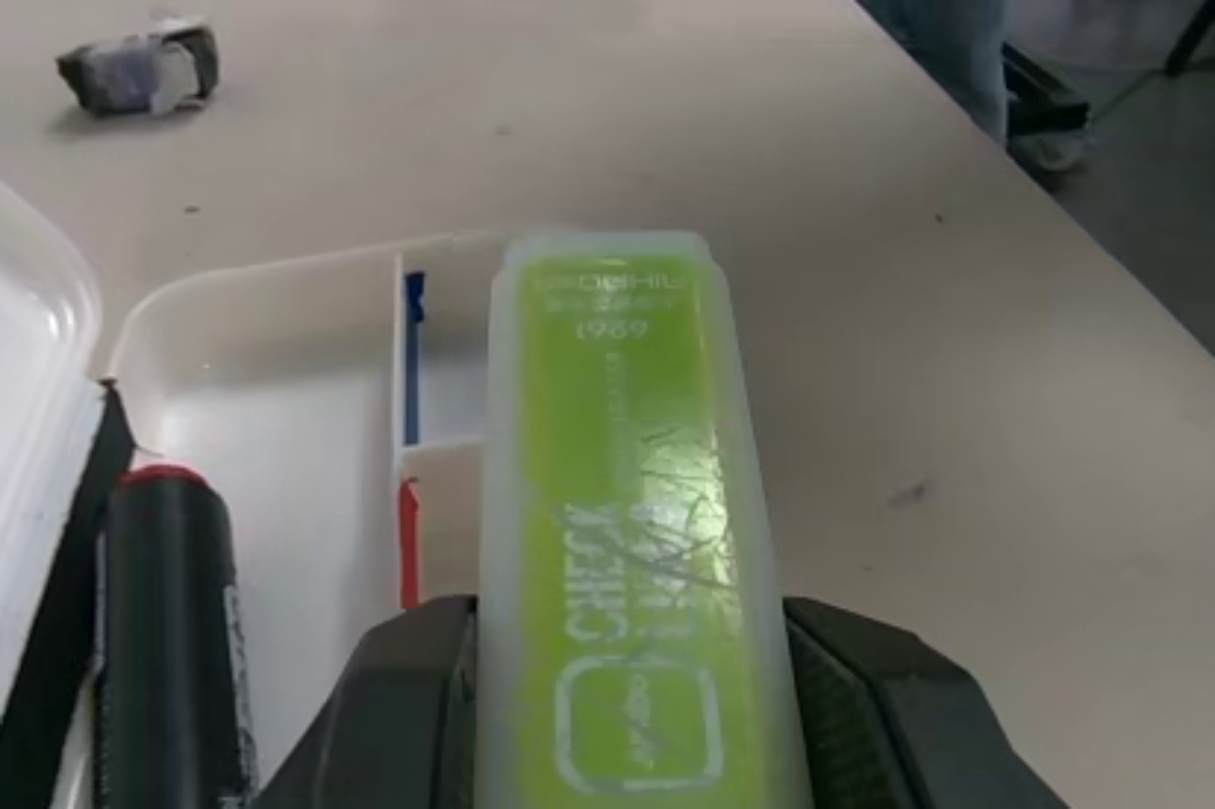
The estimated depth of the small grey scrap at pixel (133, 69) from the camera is 0.29 metres.
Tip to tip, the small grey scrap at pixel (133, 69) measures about 0.04 metres.
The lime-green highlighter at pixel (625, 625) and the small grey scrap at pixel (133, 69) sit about 0.26 metres from each other.
